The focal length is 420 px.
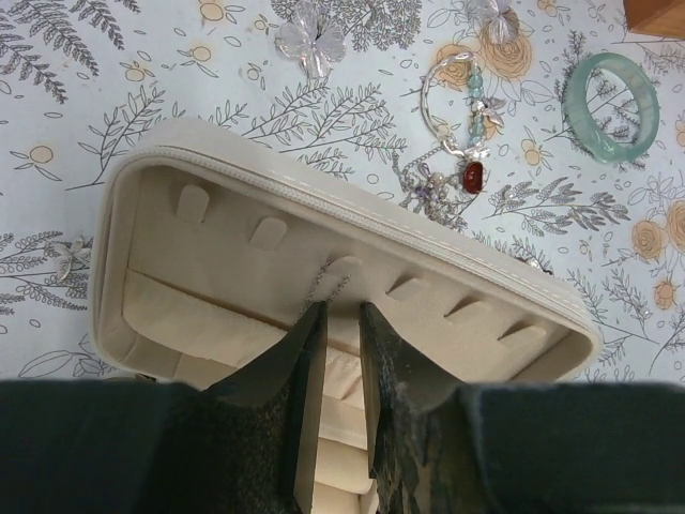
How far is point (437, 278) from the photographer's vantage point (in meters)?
0.132

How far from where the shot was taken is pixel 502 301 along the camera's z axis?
5.24 inches

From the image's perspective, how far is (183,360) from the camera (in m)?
0.167

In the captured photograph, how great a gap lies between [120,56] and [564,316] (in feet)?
0.725

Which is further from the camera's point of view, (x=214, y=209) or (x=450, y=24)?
(x=450, y=24)

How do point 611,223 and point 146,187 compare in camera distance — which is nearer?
point 146,187

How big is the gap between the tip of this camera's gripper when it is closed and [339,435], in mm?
59

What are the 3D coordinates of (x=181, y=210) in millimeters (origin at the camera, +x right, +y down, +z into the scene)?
(-47, -15, 120)

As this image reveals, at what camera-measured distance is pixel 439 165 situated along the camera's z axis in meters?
0.242

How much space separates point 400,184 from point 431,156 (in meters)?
0.027

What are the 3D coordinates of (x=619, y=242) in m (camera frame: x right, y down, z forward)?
(0.182, -0.013, 0.276)

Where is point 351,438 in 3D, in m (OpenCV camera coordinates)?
(0.002, 0.074, 0.176)

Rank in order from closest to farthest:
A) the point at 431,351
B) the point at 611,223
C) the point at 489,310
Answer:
1. the point at 489,310
2. the point at 431,351
3. the point at 611,223

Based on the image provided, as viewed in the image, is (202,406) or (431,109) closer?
(202,406)

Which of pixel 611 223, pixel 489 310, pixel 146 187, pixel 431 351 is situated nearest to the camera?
pixel 146 187

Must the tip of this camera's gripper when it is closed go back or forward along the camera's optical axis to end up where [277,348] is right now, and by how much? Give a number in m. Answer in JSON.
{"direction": "back", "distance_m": 0.048}

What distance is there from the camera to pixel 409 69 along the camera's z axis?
0.797 feet

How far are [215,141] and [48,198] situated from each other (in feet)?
0.411

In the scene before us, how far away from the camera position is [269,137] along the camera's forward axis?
0.215 m

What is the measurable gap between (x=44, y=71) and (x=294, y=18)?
124 millimetres

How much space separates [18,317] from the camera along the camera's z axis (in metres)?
0.175

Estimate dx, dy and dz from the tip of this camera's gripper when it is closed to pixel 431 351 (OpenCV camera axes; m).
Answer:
(0.033, 0.015, 0.008)

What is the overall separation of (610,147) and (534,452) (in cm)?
29.7

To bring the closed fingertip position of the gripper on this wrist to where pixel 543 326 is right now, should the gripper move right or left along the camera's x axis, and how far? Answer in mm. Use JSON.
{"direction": "right", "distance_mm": 67}

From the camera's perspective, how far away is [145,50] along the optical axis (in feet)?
0.660

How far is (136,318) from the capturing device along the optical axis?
151 millimetres

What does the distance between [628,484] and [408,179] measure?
0.705 ft
